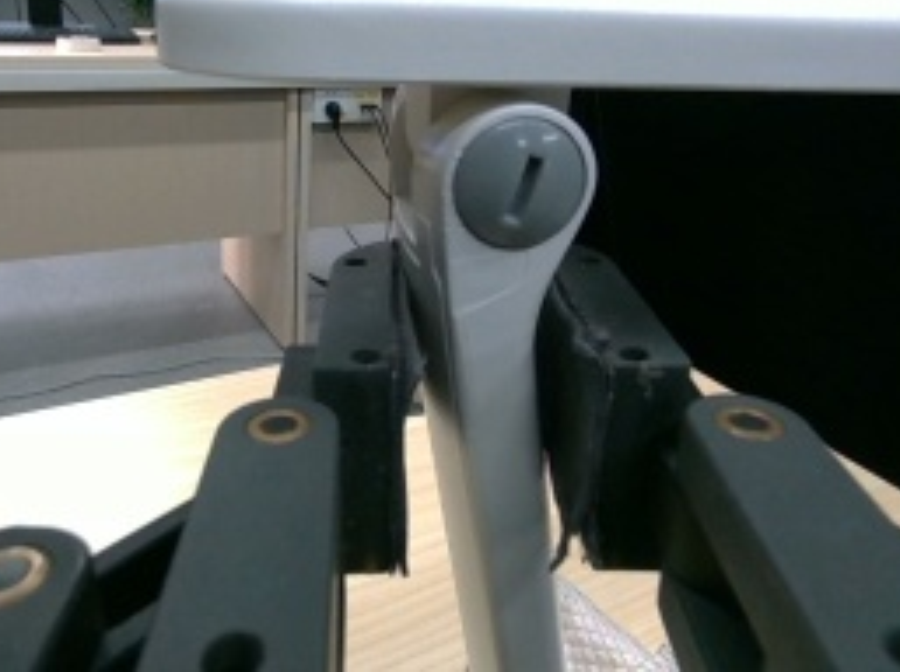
**Determine the physical width of the round grey hinge cap. Answer in millimeters. Just the number.**
14

